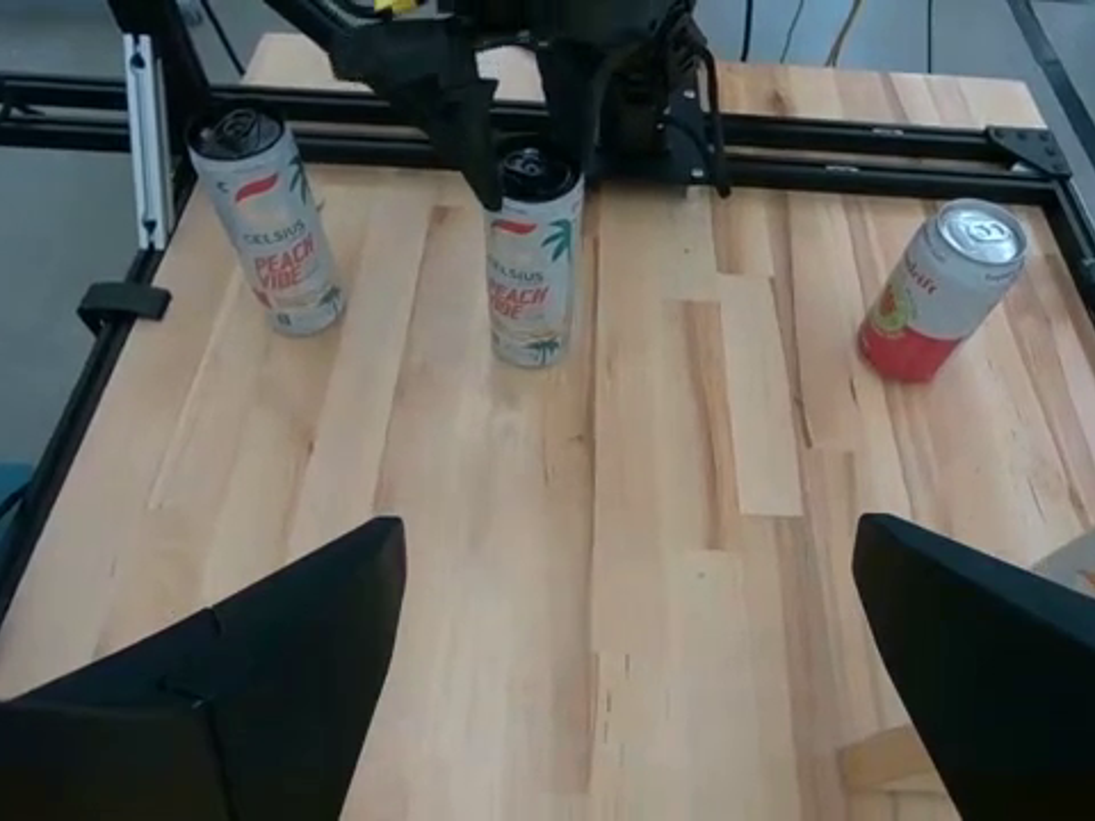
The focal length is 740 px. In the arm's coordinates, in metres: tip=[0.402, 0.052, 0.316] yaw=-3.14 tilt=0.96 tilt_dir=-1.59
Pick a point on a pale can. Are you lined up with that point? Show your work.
Pale can: at (532, 229)
Going straight down, the gripper lands at: (564, 809)
Gap right in the picture ≈ -0.026 m
Gap up in the picture ≈ 0.274 m
Picture right, in the arm's axes = (cos(yaw), sin(yaw)) = (cos(-3.14), sin(-3.14)) = (-1.000, -0.002)
Picture up, in the arm's axes = (-sin(yaw), cos(yaw)) = (0.002, -1.000)
Move = gap right × picture right + gap up × picture up = -0.026 × (-1.000, -0.002) + 0.274 × (0.002, -1.000) = (0.027, -0.274) m
Goal = tip + move = (0.402, 0.052) + (0.027, -0.274) = (0.429, -0.222) m
Distance to move = √(0.027² + (-0.274)²) = 0.275 m
Lined up (within 0.02 m)? 0.275 ≥ 0.02, so no
